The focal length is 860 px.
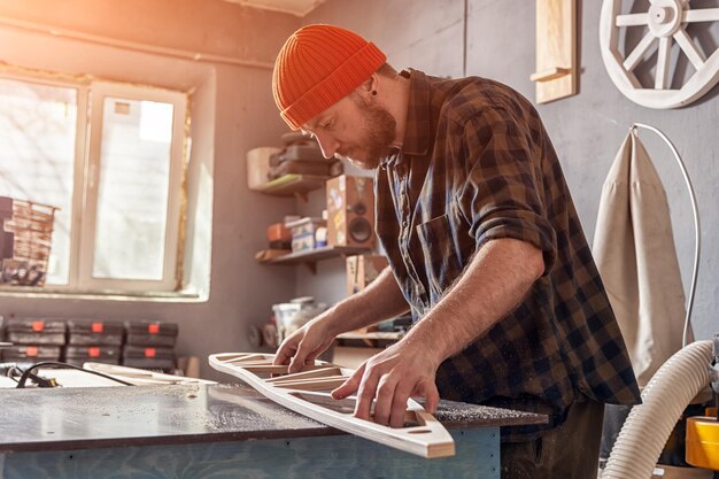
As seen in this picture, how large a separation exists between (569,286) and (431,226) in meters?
0.30

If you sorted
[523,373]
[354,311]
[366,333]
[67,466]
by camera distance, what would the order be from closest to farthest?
[67,466]
[523,373]
[354,311]
[366,333]

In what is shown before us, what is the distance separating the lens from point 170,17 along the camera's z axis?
550 cm

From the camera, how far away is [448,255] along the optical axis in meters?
1.72

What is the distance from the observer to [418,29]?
4594 mm

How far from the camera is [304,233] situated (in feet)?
16.6

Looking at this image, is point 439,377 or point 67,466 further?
point 439,377

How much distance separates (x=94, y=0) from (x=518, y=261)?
4.55 meters

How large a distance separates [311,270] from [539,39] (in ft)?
8.05

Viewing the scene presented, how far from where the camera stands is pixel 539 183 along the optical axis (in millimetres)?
1623

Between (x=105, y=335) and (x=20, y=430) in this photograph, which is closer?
(x=20, y=430)

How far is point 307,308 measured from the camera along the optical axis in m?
4.89

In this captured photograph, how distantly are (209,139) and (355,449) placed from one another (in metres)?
4.50

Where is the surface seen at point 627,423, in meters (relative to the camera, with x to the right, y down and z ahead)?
(0.74, 0.50, 2.37)

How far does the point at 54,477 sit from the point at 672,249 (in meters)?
2.14

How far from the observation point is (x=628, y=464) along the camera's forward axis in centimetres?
228

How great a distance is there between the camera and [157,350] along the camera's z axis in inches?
198

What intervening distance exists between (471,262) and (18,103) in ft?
15.5

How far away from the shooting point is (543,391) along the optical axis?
5.12 ft

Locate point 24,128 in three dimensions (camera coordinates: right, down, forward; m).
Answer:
(-2.12, -0.71, 5.46)

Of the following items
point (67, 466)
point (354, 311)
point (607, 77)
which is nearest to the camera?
point (67, 466)

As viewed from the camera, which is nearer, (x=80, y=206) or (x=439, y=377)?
(x=439, y=377)

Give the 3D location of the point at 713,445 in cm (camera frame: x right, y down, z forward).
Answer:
(96, 56, 233)
